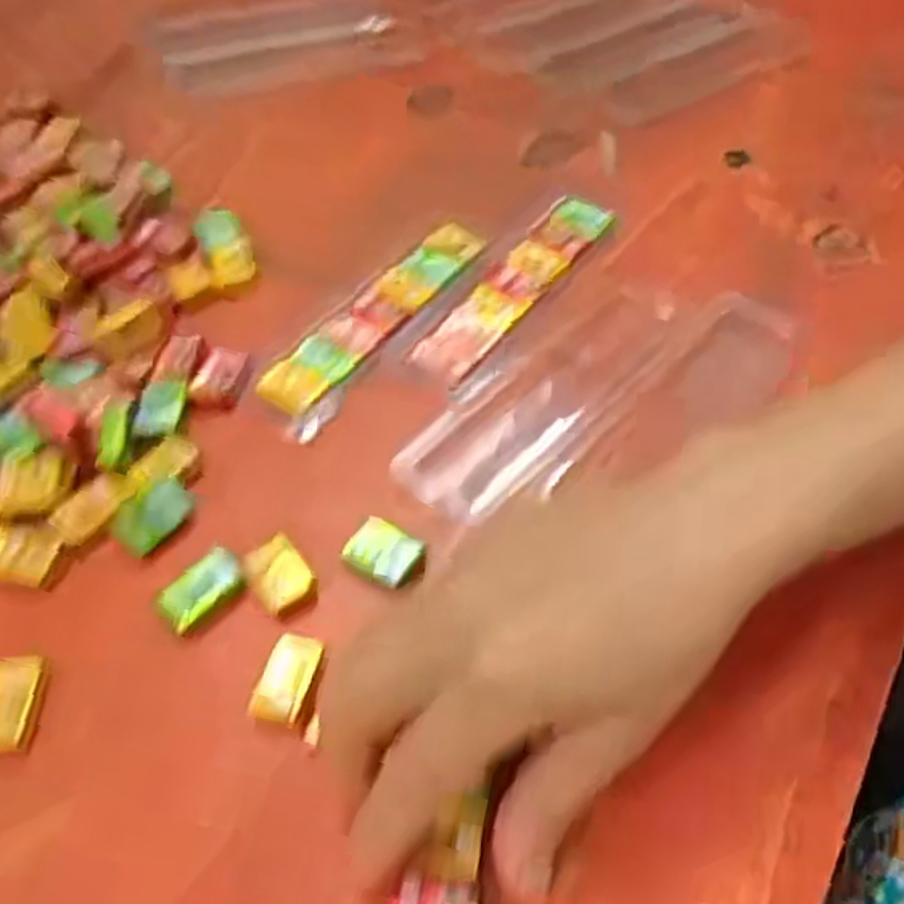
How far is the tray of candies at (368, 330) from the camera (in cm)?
39.8
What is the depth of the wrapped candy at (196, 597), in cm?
32.6
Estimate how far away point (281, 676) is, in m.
0.30
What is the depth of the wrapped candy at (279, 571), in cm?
33.0
